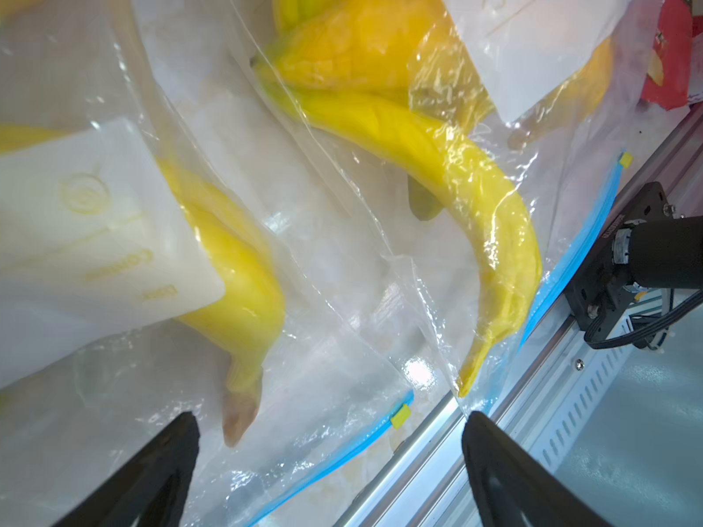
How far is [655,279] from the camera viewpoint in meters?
0.290

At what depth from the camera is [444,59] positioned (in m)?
0.108

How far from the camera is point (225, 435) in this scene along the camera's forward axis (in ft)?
0.507

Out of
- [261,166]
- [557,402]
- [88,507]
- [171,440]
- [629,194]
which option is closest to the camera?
[88,507]

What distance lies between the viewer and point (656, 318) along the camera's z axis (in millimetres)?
302

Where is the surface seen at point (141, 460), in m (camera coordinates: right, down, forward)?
(-0.052, 0.045, 0.070)

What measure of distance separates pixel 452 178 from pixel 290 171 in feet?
0.327

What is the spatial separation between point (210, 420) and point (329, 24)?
0.189m

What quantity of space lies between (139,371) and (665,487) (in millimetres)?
543

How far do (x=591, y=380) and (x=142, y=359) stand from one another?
1.275ft

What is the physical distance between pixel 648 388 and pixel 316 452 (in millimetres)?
390

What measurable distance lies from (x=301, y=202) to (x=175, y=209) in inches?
4.23

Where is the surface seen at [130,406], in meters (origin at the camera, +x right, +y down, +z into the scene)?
(-0.114, 0.069, 0.146)

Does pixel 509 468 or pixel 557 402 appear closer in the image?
pixel 509 468

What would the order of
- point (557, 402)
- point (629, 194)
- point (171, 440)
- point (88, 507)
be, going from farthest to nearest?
point (629, 194), point (557, 402), point (171, 440), point (88, 507)

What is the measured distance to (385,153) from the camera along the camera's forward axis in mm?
126

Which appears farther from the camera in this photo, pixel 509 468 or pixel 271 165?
pixel 271 165

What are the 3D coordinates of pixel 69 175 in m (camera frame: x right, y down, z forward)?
(-0.068, -0.020, 0.066)

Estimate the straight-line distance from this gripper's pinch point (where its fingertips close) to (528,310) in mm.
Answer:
105

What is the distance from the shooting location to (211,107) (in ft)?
0.521

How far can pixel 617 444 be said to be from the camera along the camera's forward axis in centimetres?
32.5

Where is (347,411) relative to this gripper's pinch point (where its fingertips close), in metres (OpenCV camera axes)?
(0.003, 0.043, 0.103)

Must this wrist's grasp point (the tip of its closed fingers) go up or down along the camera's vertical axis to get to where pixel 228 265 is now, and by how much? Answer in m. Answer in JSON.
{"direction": "up", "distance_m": 0.048}

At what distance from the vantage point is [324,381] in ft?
0.629

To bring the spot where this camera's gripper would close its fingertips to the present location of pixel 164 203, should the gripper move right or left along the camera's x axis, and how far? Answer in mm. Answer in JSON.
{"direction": "left", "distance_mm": 45}

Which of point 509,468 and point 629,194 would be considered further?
point 629,194

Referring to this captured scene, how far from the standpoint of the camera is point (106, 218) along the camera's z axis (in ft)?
0.233
